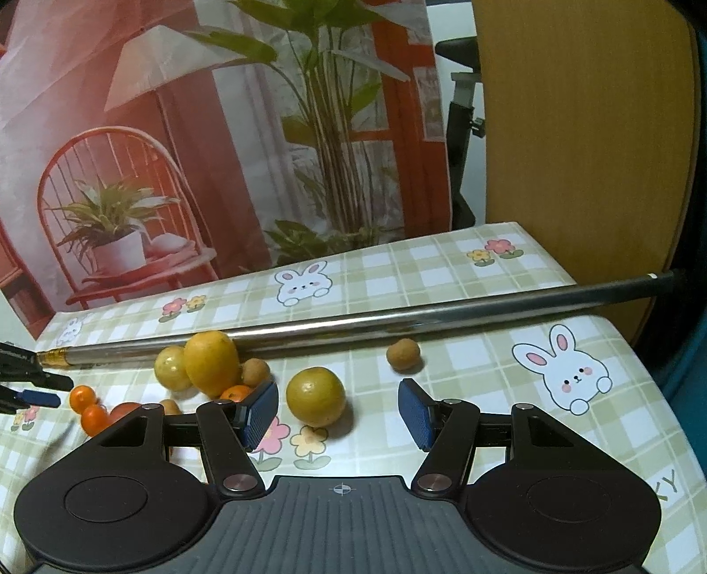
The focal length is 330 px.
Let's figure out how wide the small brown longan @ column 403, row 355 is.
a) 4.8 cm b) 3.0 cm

b) 3.0 cm

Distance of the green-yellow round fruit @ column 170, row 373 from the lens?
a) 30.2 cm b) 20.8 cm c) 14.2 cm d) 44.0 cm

a) 30.2 cm

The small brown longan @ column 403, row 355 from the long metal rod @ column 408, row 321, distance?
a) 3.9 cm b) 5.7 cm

a) 3.9 cm

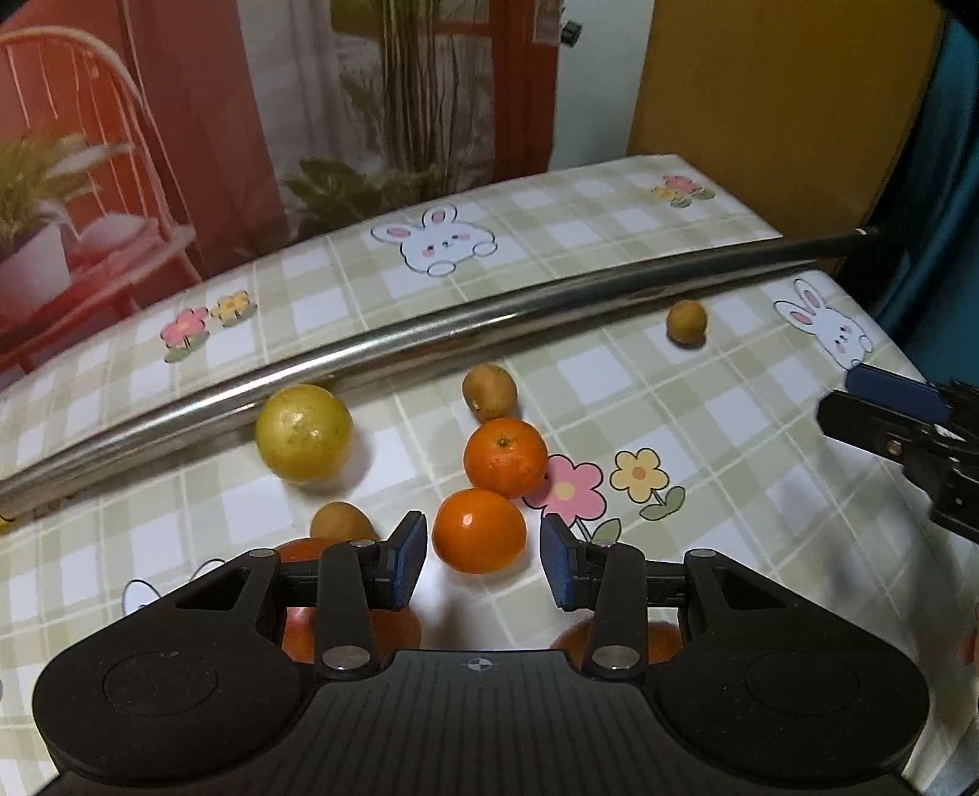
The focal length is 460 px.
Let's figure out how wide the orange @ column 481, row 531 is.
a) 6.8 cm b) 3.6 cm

b) 3.6 cm

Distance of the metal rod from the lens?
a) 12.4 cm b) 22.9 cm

b) 22.9 cm

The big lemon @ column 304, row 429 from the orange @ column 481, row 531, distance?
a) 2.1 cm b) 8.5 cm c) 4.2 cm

b) 8.5 cm

